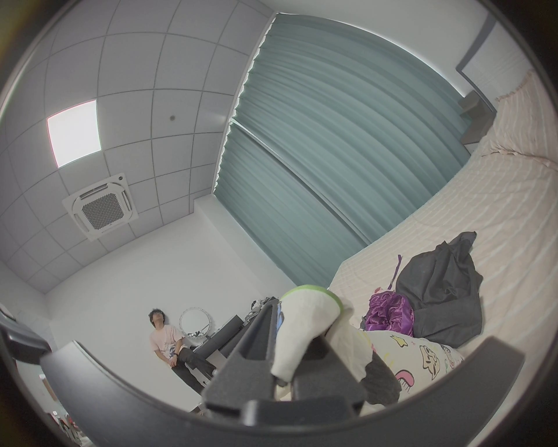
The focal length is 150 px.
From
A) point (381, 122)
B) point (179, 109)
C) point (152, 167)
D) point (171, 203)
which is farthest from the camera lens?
point (171, 203)

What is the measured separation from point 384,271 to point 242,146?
2.28 meters

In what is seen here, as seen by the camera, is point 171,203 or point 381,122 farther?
point 171,203

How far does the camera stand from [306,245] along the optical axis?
2.16m

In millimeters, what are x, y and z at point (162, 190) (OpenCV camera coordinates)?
(-1887, -532, 2035)

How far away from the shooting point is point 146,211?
6.653 ft

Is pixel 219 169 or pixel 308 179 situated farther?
pixel 219 169

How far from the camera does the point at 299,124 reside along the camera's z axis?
58.20 inches

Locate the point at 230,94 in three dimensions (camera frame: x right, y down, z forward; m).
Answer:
(-0.678, -1.803, 1.651)

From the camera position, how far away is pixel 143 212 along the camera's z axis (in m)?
1.98

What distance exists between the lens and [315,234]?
1.99 meters

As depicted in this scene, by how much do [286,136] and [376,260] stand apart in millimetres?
1582

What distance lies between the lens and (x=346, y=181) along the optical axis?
1.45 metres

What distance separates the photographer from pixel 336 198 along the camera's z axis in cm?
158.9

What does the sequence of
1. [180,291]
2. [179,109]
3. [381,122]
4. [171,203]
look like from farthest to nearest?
[171,203] → [180,291] → [179,109] → [381,122]

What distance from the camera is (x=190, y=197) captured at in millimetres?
2672

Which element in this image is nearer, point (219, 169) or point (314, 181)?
point (314, 181)

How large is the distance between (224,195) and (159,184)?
4.042 ft

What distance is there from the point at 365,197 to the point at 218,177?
2.59 meters

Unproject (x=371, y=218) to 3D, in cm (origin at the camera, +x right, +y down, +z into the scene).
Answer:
(98.3, -5.8, 143.9)

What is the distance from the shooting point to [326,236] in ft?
6.20

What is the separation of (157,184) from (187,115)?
1119mm

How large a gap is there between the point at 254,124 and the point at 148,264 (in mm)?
2849
